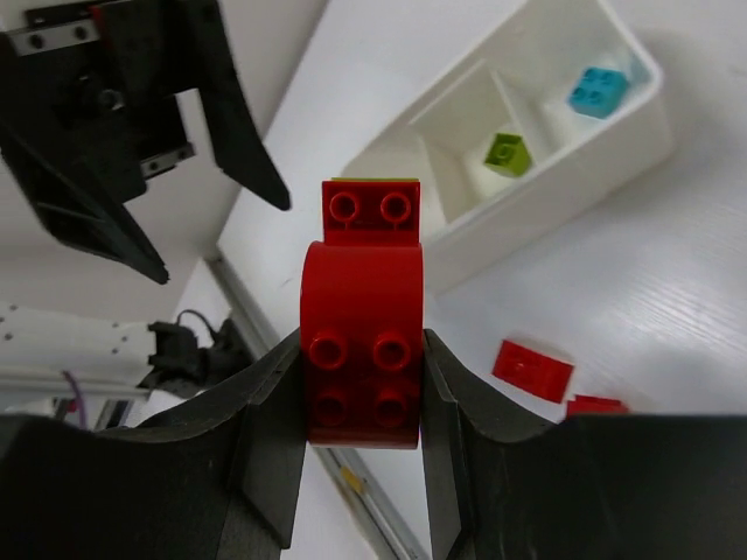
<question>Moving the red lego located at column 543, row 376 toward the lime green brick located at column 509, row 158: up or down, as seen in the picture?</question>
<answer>up</answer>
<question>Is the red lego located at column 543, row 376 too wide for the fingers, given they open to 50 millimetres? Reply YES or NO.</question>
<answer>NO</answer>
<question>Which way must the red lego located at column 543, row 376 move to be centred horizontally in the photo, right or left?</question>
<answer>left</answer>
